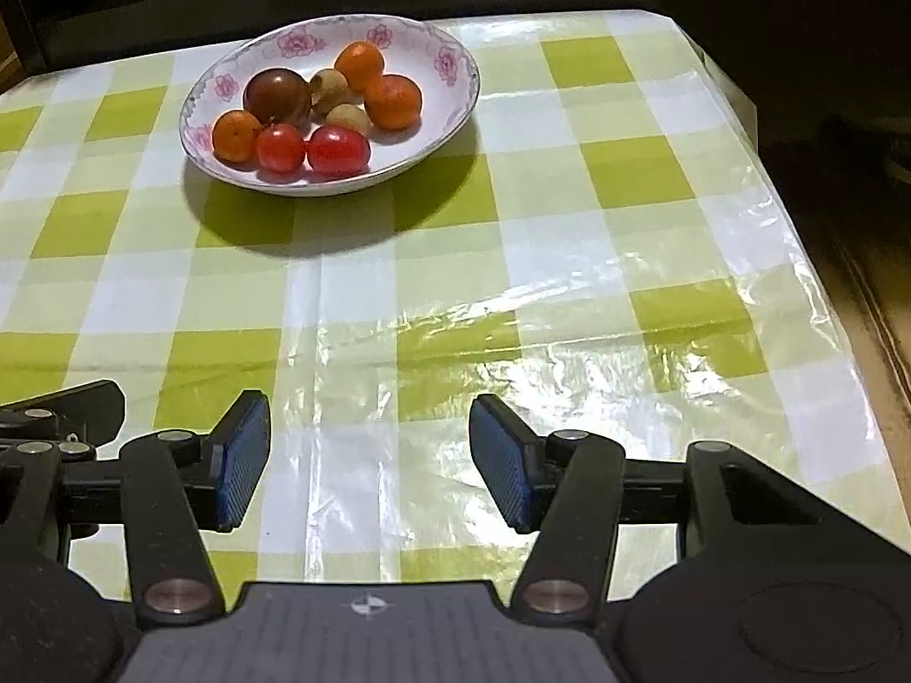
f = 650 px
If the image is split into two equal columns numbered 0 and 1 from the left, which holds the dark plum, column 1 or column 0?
Column 0
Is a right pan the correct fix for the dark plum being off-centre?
No
